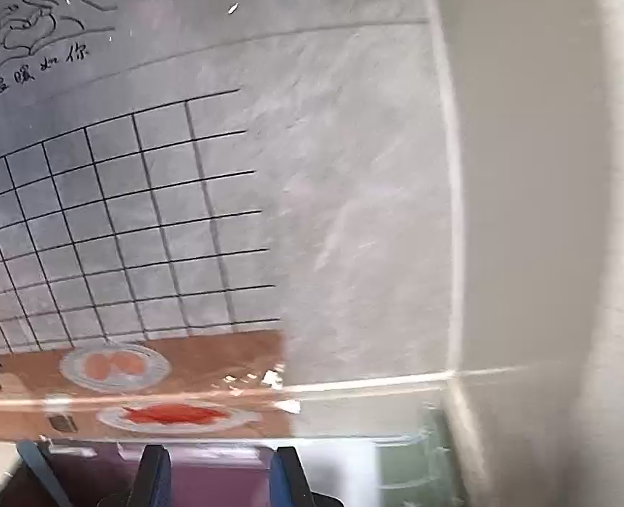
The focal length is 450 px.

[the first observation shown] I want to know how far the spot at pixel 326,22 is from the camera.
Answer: 28.2 cm
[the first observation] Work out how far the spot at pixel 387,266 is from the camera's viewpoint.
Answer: 34.7 cm
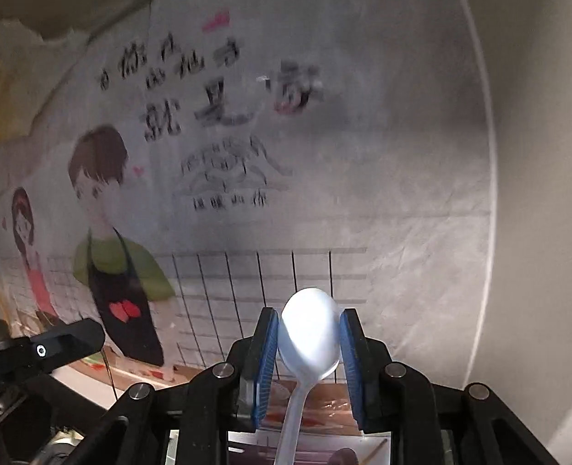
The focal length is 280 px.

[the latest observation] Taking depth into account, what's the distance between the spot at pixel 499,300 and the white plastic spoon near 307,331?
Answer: 24.4 cm
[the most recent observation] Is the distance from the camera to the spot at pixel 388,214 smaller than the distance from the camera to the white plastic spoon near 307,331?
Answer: no
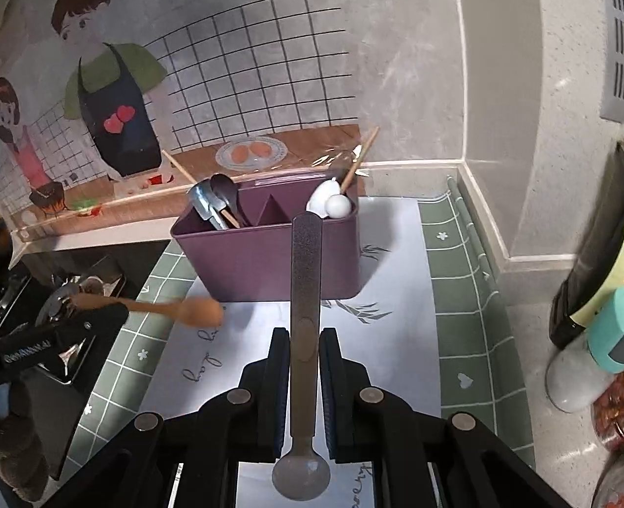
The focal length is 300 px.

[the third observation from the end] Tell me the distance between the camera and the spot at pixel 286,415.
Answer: 38.2 cm
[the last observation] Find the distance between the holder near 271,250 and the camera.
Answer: 28.1 cm
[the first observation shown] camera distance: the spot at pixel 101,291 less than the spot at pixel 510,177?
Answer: no
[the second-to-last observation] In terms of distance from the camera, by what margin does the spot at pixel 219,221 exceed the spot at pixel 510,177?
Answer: 12.3 cm
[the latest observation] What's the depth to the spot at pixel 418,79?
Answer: 31.9 cm
